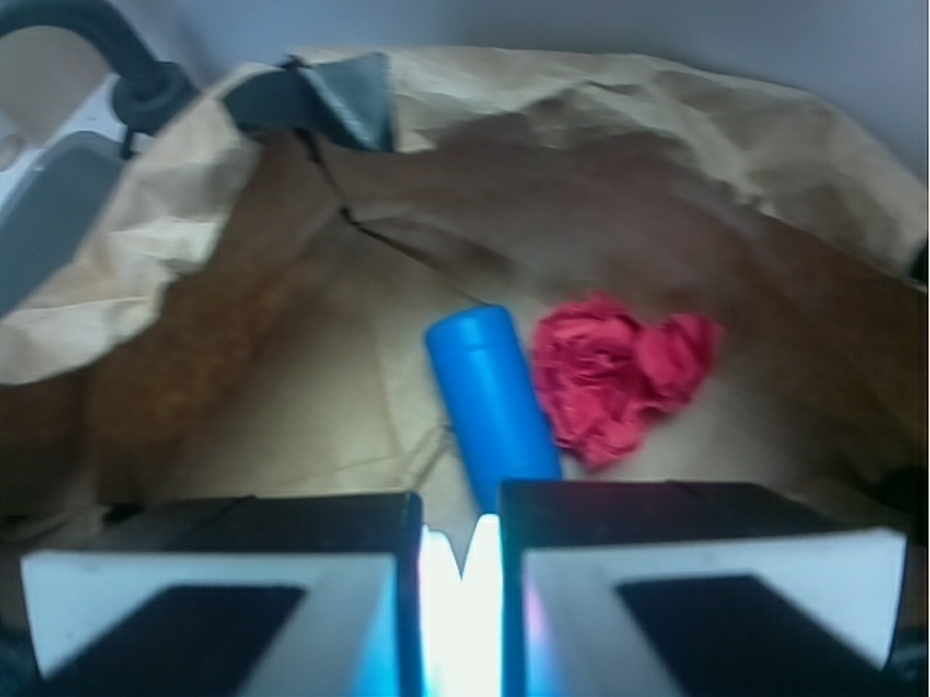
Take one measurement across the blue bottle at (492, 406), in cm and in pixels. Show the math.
Actual span ≈ 3.1 cm
Opposite edges: (452, 421), (534, 392)
Apparent span = √((534 − 452)² + (421 − 392)²) = 87 px
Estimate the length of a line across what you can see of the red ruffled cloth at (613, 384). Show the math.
Actual span ≈ 5.4 cm
Opposite edges: (533, 366), (689, 401)
Apparent span = √((689 − 533)² + (401 − 366)²) = 160 px
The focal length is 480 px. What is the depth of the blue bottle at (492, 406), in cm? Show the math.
Depth = focal length × actual span ÷ apparent span = 480 × 3.1 ÷ 87 = 17.1 cm
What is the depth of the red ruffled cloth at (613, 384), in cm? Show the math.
Depth = focal length × actual span ÷ apparent span = 480 × 5.4 ÷ 160 = 16.2 cm
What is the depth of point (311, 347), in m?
0.210
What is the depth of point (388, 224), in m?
0.215
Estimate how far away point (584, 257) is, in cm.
19.0
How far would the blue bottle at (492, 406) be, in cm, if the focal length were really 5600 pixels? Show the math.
Depth = focal length × actual span ÷ apparent span = 5600 × 3.1 ÷ 87 = 199.5 cm
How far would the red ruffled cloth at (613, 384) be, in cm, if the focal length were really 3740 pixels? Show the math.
Depth = focal length × actual span ÷ apparent span = 3740 × 5.4 ÷ 160 = 126.2 cm
